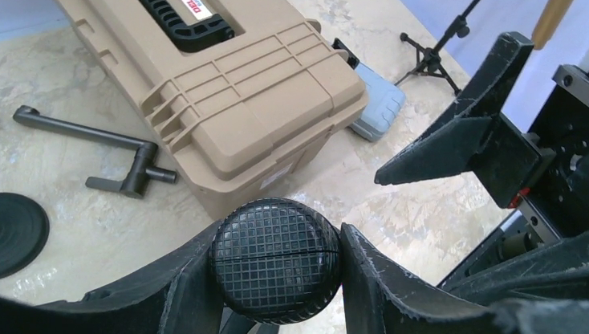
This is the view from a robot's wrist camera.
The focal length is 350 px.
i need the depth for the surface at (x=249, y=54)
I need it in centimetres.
37.7 centimetres.

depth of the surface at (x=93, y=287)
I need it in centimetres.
43.8 centimetres.

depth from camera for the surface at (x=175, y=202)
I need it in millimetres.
507 millimetres.

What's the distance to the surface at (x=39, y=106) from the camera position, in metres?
0.522 metres.

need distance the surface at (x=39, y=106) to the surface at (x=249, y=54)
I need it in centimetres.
36.3 centimetres.

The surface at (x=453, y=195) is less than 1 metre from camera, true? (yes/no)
Yes.

